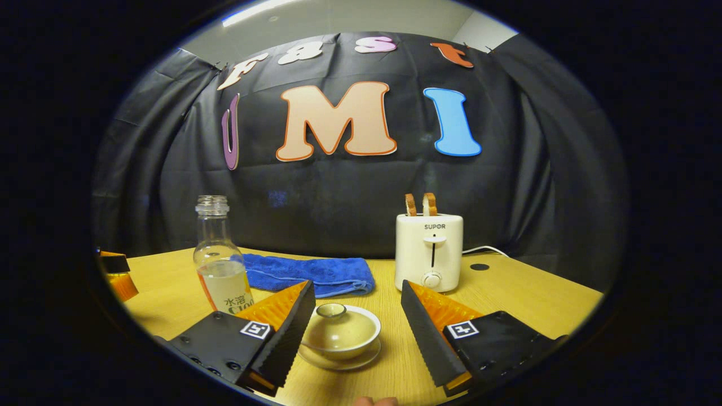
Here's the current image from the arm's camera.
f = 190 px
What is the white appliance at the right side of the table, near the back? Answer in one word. Toaster
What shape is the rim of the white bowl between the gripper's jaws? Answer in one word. Round
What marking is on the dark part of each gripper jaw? Each has a square black-and-white marker on it.
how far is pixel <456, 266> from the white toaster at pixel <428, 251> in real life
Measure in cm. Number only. 6.9
